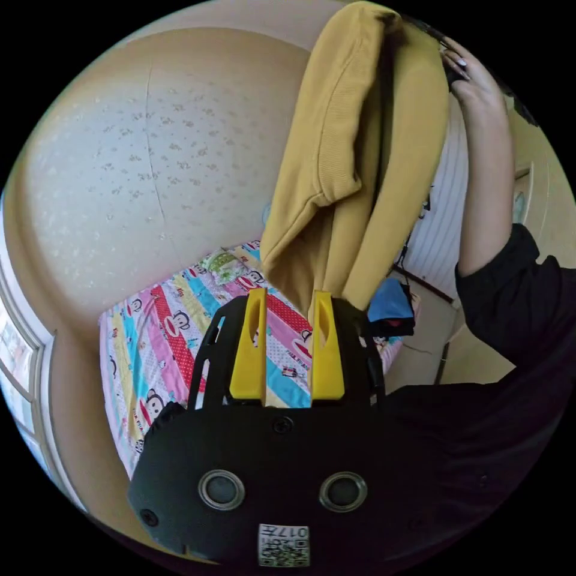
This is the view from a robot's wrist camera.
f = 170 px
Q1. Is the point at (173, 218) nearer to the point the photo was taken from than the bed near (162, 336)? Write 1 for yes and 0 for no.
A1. 0

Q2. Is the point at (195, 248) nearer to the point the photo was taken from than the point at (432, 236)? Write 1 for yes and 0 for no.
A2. 1

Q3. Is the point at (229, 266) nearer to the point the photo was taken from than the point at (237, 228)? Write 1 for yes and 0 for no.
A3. 1

